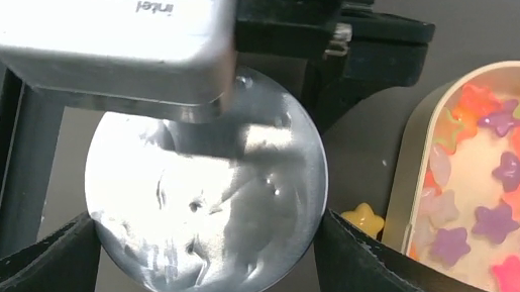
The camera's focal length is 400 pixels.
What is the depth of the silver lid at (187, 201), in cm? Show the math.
Actual size ≈ 8.1 cm
Edge pixels: (98, 231), (325, 157)
Size in the image = sqrt((325 - 98)^2 + (231 - 157)^2) = 239 px
Distance from the camera = focal length * actual size / size in the image = 400 * 8.1 / 239 = 13.6 cm
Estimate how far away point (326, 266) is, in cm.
13.3
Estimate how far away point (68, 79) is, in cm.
6.8
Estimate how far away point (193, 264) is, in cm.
12.9
